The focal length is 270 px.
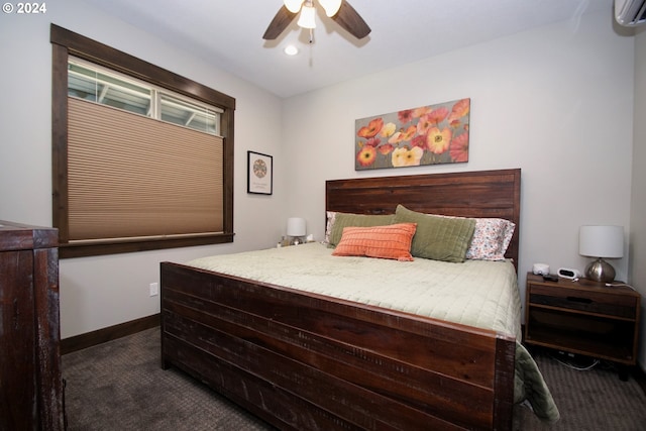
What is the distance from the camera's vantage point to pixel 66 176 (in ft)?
6.56

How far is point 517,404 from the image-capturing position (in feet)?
2.91

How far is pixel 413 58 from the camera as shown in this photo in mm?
2789

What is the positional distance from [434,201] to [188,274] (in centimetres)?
227

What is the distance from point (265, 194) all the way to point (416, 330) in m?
3.00

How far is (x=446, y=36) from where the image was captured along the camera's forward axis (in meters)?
2.43

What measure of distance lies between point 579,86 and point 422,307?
245cm

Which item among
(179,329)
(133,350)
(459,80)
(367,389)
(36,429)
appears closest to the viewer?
(36,429)

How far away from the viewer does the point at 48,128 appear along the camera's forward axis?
192 cm

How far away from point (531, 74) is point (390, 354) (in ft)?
8.81

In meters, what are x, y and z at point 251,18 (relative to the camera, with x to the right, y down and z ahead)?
(-0.59, -1.63, 2.22)

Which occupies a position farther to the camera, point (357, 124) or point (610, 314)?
point (357, 124)

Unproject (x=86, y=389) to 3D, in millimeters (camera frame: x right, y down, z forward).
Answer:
(-1458, 1070, 1654)

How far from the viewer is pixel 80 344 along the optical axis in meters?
2.09

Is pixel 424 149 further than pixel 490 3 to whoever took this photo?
Yes

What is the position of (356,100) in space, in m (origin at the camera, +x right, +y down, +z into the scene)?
(0.41, -1.38, 3.22)

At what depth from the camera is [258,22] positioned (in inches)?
89.7

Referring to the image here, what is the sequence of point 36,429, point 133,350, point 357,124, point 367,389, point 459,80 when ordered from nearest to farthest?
1. point 36,429
2. point 367,389
3. point 133,350
4. point 459,80
5. point 357,124

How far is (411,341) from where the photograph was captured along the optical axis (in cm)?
94

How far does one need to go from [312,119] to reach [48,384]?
3.41 meters

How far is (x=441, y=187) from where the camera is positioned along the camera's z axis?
266 centimetres

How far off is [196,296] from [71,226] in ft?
4.23

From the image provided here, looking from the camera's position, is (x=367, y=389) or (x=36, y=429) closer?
(x=36, y=429)
